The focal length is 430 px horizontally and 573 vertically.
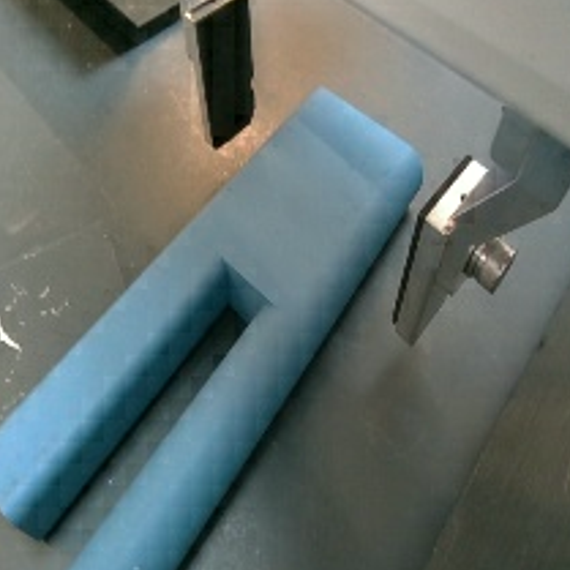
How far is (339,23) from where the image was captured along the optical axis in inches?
9.08

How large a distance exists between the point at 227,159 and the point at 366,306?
76mm

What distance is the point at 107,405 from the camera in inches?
4.47

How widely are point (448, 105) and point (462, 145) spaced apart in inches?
0.86

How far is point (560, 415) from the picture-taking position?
114 millimetres

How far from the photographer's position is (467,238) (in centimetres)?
10.4

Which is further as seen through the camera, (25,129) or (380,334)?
(25,129)

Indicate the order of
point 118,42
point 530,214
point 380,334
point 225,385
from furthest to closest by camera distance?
point 118,42
point 380,334
point 225,385
point 530,214

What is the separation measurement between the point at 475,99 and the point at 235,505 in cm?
17.9

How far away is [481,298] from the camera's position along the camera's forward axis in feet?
0.506

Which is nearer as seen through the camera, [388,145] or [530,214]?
[530,214]

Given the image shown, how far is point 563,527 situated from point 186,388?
0.341 ft

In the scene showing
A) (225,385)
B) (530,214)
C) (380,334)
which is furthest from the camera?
(380,334)

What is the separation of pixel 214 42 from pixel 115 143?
7.2 cm

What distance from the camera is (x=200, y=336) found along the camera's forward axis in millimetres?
138

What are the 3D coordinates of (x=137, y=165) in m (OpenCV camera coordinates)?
(-0.061, -0.037, 0.178)

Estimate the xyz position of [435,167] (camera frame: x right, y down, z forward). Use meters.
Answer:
(0.065, -0.038, 0.184)

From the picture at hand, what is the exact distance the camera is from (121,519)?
0.329 ft

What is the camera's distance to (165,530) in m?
0.101

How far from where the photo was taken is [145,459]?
12.5cm

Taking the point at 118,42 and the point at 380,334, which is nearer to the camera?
the point at 380,334

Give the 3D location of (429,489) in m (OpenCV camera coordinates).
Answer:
(0.043, 0.045, 0.124)

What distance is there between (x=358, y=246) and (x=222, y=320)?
0.050 m
